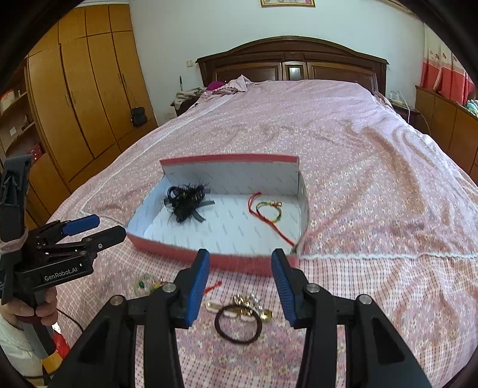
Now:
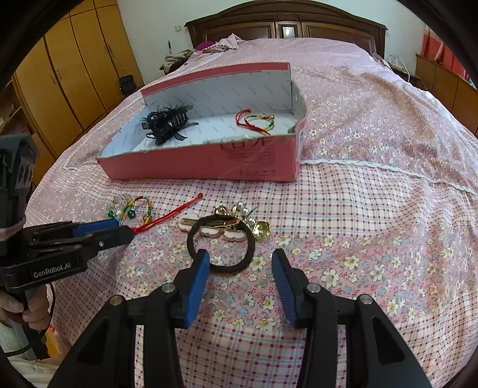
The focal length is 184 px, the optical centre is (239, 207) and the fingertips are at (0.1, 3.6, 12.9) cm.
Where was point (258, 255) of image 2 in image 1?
[264, 332]
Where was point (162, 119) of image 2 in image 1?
[182, 200]
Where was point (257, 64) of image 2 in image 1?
[269, 155]
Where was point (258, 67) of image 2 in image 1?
[270, 157]
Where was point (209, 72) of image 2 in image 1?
[225, 157]
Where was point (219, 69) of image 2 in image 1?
[234, 156]
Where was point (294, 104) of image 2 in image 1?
[299, 193]
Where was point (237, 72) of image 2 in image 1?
[250, 161]
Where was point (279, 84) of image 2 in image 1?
[288, 174]
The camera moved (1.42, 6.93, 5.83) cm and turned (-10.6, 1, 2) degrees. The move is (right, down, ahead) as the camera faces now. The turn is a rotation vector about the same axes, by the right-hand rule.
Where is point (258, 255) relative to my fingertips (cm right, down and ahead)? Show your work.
In image 1: (264, 332)
Lens distortion: too large to triangulate
Estimated depth ~ 13.1 cm
Right of the camera ~ 1.4 cm
Down from the camera ~ 3.6 cm
From the fingertips = (right, down, depth) - fingertips = (1.4, 3.6, 13.1) - (0.1, 3.6, 12.9) = (1.3, 0.0, 0.2) cm
Between the fingers? yes
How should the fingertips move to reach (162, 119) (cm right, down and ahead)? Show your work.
In image 1: (182, 200)
Lens distortion: too large to triangulate
Estimated depth ~ 24.4 cm
Right of the camera ~ -12.1 cm
Down from the camera ~ -13.6 cm
From the fingertips = (right, down, depth) - fingertips = (-12.1, -13.6, 24.4) - (0.1, 3.6, 12.9) = (-12.2, -17.2, 11.5) cm
Between the fingers? no
